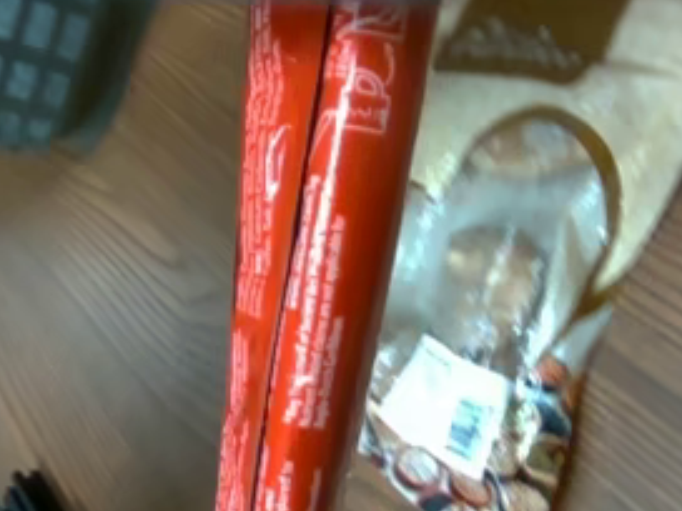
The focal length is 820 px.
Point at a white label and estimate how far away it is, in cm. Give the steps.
Position in the image: (445, 407)
Edges: (426, 448), (471, 364)
Span in the image = sqrt((471 - 426)^2 + (448 - 364)^2) = 95 px
Physical span ≈ 3.7 cm
Depth = focal length * physical span / span in the image = 820 * 3.7 / 95 = 31.9 cm
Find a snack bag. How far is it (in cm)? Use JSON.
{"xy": [595, 48], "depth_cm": 28.4}
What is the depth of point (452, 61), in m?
0.318
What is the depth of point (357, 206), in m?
0.075
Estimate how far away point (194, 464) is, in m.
0.458
